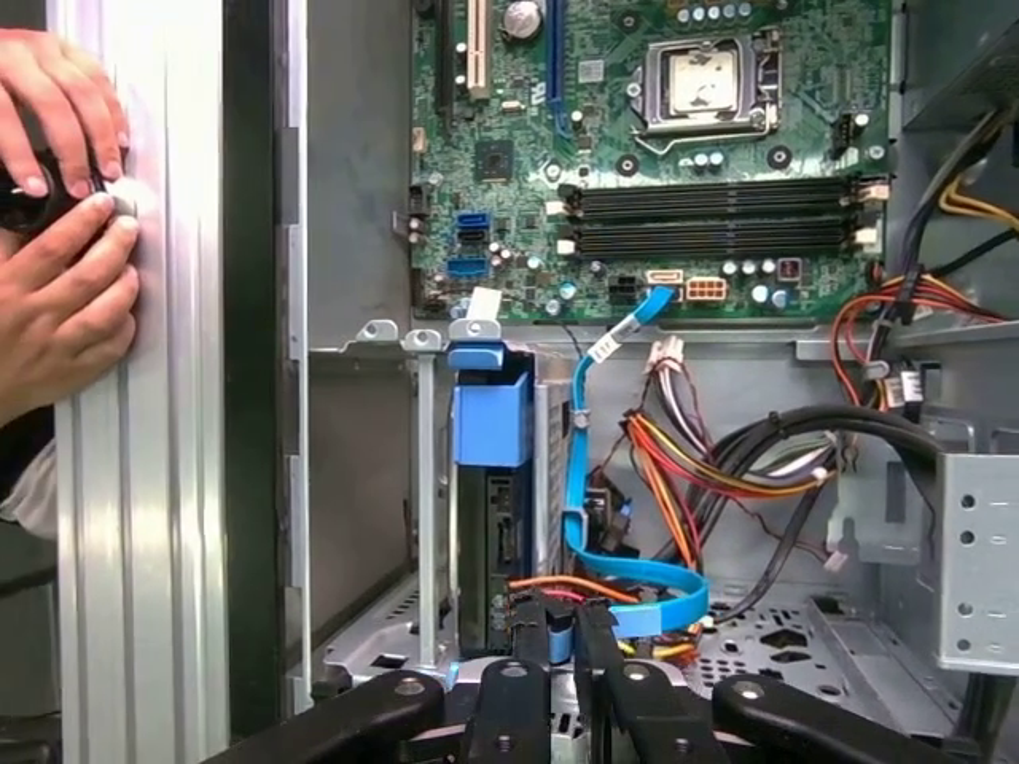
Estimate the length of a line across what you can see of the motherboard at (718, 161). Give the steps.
Real span ≈ 24.8 cm
Endpoints: (414, 161), (889, 161)
Apparent span = 889 - 414 = 475 px
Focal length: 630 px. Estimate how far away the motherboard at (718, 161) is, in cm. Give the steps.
Distance = focal length * real span / apparent span = 630 * 24.8 / 475 = 32.9 cm
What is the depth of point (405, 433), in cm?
36.6
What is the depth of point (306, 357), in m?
0.21
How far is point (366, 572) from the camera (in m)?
0.30
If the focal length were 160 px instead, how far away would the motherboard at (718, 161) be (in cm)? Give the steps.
Distance = focal length * real span / apparent span = 160 * 24.8 / 475 = 8.4 cm
